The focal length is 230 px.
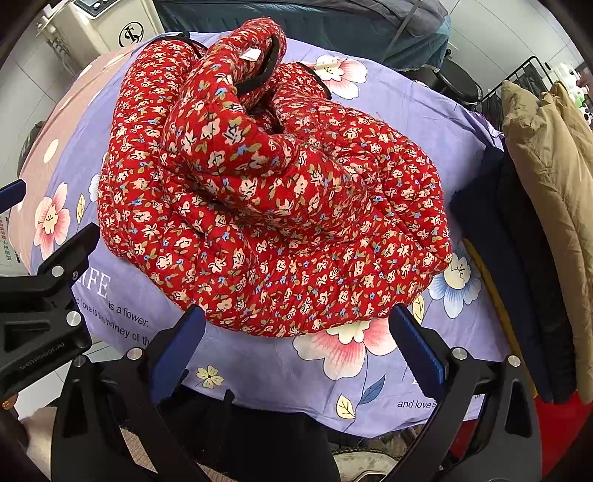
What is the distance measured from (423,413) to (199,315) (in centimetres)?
39.6

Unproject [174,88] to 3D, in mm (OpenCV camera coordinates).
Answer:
(-118, -148, 159)

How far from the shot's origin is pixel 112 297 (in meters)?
0.254

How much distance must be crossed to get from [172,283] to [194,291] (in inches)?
0.72

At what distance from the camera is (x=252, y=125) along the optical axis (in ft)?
0.350

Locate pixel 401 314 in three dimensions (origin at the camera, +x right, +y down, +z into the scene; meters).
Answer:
(0.051, 0.035, 0.098)

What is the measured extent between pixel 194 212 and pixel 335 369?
0.261 meters

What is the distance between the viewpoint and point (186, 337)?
0.289 feet

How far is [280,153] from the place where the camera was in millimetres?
123

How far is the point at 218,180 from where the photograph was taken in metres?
0.127

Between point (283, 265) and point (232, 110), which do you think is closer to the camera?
point (232, 110)

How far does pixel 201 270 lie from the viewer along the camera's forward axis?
0.163m

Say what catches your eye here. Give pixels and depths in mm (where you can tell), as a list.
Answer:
- tan padded coat (549,156)
- small white label (252,55): 131 mm
- dark garment (515,260)

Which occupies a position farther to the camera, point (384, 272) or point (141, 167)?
point (384, 272)

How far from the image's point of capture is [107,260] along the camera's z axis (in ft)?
0.861

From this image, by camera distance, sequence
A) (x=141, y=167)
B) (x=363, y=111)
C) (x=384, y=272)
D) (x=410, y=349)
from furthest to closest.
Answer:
(x=363, y=111) → (x=384, y=272) → (x=141, y=167) → (x=410, y=349)

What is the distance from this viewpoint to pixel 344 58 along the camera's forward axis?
1.113ft

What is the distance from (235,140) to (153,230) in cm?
10.0
